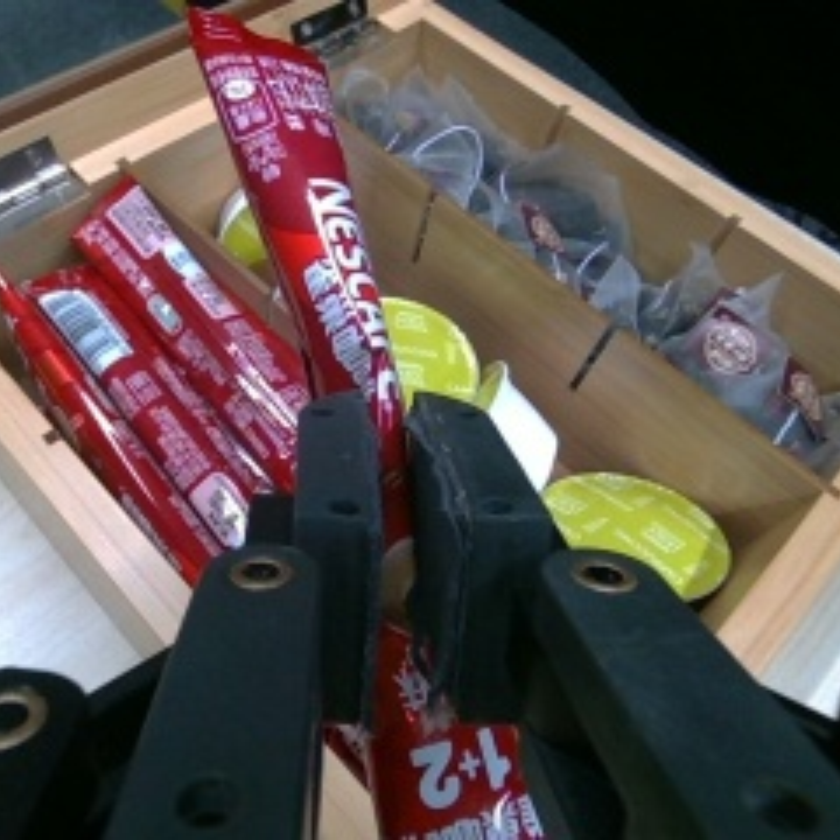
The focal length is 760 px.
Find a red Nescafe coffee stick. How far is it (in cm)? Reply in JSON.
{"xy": [96, 432], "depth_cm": 18.0}
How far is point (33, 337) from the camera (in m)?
0.189
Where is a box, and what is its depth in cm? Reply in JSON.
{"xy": [117, 113], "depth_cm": 23.6}
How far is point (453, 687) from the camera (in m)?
0.083
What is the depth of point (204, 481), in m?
0.183
